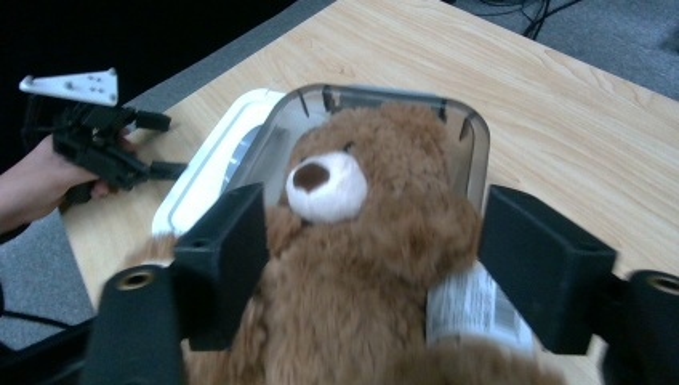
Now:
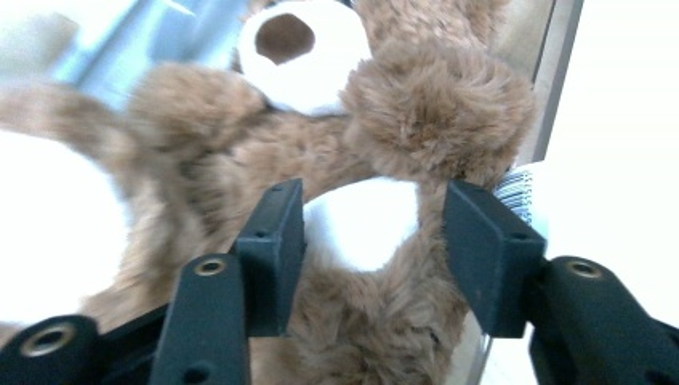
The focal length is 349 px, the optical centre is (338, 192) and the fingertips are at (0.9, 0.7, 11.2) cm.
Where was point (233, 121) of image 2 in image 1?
[282, 237]
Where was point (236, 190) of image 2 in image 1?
[282, 279]
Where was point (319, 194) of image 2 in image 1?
[336, 276]
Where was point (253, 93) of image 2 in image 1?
[294, 217]
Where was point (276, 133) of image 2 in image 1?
[307, 240]
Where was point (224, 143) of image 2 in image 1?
[277, 252]
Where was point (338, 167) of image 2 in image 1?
[350, 257]
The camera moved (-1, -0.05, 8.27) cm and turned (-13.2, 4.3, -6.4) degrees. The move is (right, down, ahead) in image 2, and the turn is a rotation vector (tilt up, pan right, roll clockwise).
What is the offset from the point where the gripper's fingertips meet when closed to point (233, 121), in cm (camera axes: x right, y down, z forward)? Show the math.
In image 1: (282, 237)
Lens distortion: small, but there's too little parallax to triangulate reliably
Estimated depth ≈ 14.2 cm
Right of the camera = (x - centre x) × depth / focal length = (233 - 338) × 14.2 / 349 = -4.3 cm
Down from the camera = (y - centre y) × depth / focal length = (121 - 192) × 14.2 / 349 = -2.9 cm
From the fingertips = (right, down, depth) - fingertips = (-4.3, -2.9, 14.2) - (0.9, 0.7, 11.2) = (-5.2, -3.6, 3.0) cm
Between the fingers? no
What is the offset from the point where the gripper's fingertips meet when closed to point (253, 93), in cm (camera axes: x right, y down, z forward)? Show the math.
In image 1: (294, 217)
Lens distortion: small
Corrected for the turn = (294, 217) rotated by (13.2, -4.3, 6.4) degrees = (268, 129)
Disparity in y = 129 - 93 = 36 px
Pixels from centre = 129 - 192 = -63 px
Depth = (focal length × move down - pixels from centre × move ahead) / disparity = (349 × (-0.05) - (-63) × 8.27) / 36 = (-17.45 - (-521.01)) / 36 = 503.56 / 36 = 14.0 cm
Right of the camera = (x - centre x) × depth / focal length = (253 - 338) × 14.0 / 349 = -3.4 cm
Down from the camera = (y - centre y) × depth / focal length = (93 - 192) × 14.0 / 349 = -4.0 cm
From the fingertips = (right, down, depth) - fingertips = (-3.4, -4.0, 14.0) - (0.9, 0.7, 11.2) = (-4.3, -4.7, 2.8) cm
Between the fingers? no
